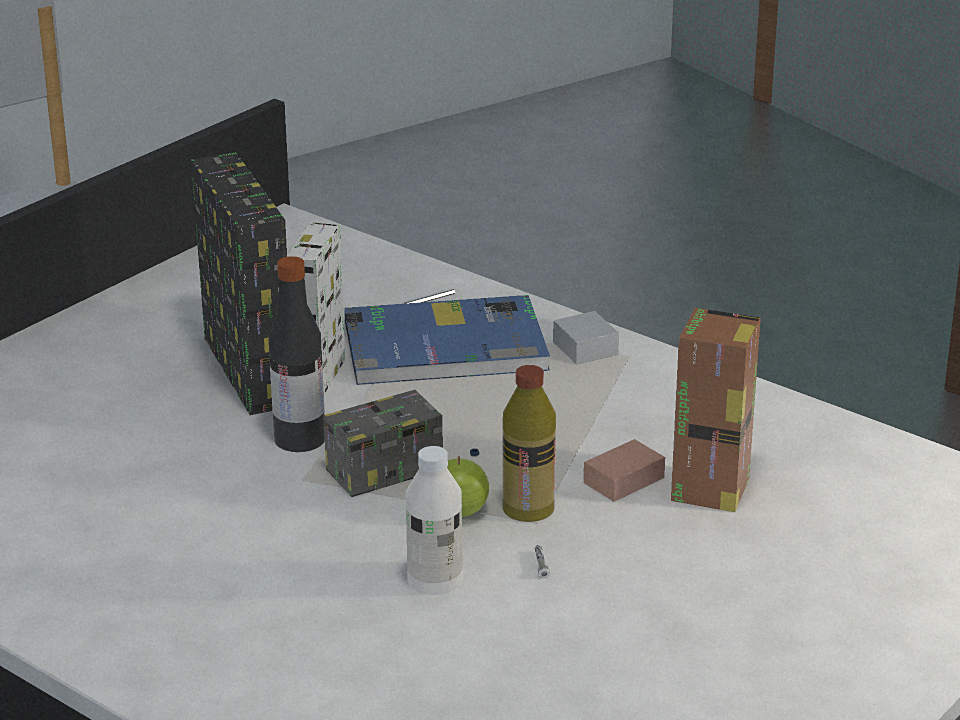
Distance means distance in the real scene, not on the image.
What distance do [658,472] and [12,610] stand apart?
0.725 meters

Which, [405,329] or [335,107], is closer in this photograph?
[405,329]

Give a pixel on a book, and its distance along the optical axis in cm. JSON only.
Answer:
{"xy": [444, 339], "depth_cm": 263.2}

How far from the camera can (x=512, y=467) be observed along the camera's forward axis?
2.288 metres

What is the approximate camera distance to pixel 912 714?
79.82 inches

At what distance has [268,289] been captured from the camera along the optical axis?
8.023 ft

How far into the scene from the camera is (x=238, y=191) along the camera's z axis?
8.121 feet

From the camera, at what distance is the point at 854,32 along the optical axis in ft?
17.340

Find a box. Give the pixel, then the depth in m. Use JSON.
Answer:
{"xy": [238, 272], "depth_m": 2.430}

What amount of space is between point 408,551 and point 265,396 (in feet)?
1.301

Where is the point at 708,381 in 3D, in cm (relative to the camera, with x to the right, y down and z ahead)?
(24.5, 2.3, 226.3)

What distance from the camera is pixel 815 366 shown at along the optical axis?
173.66 inches

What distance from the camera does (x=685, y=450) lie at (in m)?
2.314

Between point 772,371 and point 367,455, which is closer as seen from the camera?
point 367,455

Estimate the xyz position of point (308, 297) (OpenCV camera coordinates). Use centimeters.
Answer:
(-20.2, -7.4, 248.6)

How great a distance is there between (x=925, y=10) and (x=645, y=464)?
2.989 meters

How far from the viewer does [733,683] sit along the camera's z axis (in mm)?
2070

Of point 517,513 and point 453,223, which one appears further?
point 453,223

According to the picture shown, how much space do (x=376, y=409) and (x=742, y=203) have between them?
9.374ft
